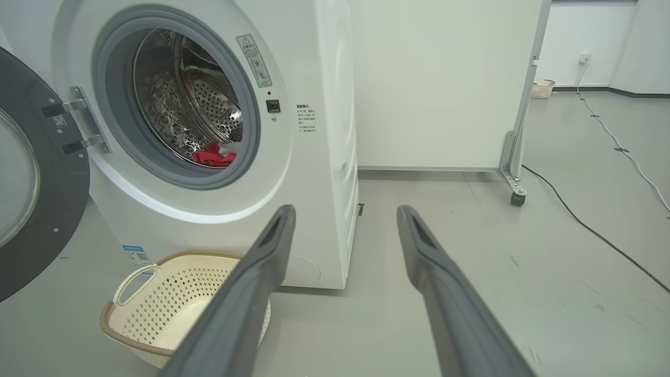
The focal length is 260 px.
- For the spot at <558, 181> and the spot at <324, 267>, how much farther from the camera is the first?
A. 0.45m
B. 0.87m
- A
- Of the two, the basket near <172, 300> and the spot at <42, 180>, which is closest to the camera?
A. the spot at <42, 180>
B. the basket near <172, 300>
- A
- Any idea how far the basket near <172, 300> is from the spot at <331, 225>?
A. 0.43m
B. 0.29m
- A
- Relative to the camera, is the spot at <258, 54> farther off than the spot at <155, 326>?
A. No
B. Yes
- A
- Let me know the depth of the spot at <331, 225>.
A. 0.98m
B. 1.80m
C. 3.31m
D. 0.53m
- D
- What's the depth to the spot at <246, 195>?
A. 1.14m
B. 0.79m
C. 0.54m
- C
